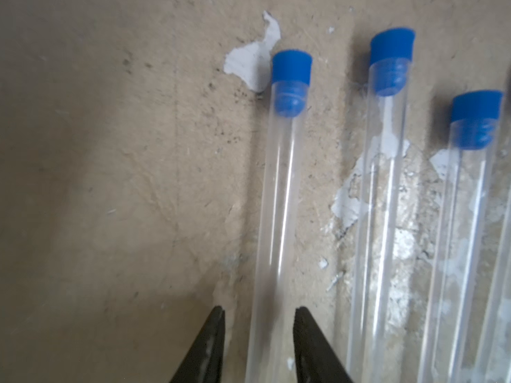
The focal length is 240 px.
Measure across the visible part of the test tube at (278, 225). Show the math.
Real span ≈ 1.6 cm
Endpoints: (260, 224), (294, 227)
Span in pixels = √((294 − 260)² + (227 − 224)²) = 34 px
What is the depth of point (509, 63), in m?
0.11
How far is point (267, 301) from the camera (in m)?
0.11
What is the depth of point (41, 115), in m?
0.10
